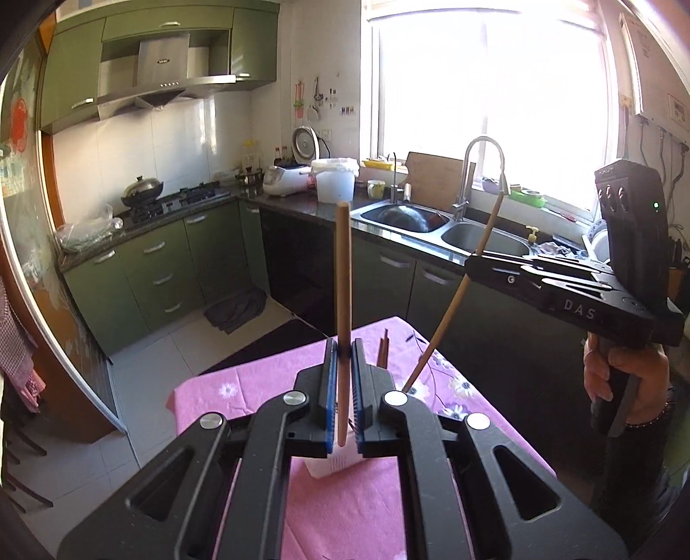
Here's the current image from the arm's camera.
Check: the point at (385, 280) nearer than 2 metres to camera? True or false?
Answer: true
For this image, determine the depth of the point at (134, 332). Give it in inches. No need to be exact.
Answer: 53 inches
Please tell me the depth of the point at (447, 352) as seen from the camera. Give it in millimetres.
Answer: 951 millimetres
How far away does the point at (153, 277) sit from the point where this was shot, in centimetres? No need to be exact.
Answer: 135 centimetres
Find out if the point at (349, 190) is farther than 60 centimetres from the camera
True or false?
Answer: true
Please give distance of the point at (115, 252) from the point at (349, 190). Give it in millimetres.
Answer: 1390 millimetres
